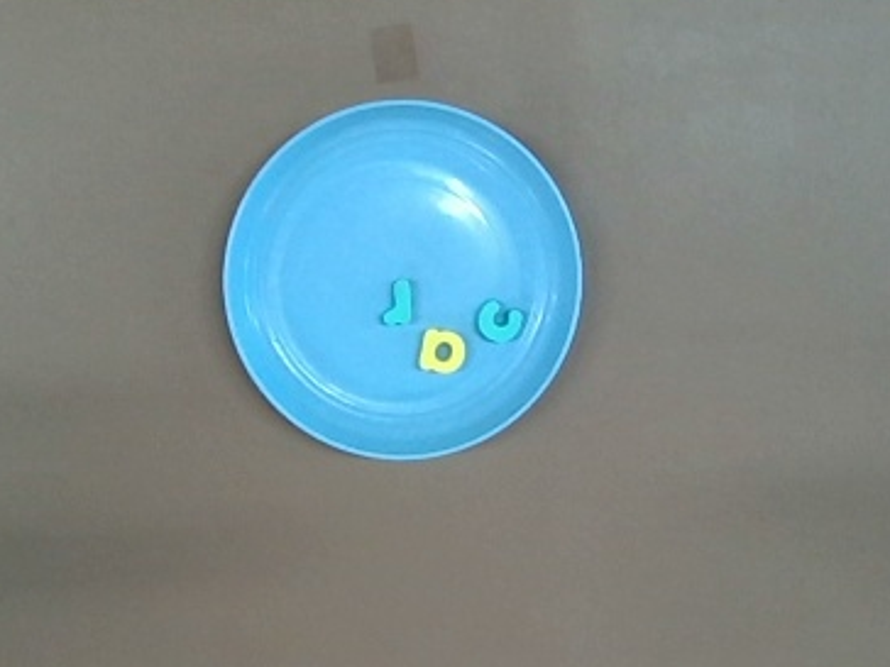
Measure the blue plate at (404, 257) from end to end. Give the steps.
Actual size ~ 19.7 cm
Endpoints: (403, 101), (403, 458)
Size in the image = 458 - 101 = 357 px
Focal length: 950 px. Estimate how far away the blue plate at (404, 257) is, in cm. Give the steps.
Distance = focal length * actual size / size in the image = 950 * 19.7 / 357 = 52.4 cm
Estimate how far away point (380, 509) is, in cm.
57.0
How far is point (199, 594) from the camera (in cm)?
57.8
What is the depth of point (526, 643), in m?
0.587
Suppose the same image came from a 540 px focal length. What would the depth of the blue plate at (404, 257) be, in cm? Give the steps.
Distance = focal length * actual size / size in the image = 540 * 19.7 / 357 = 29.8 cm
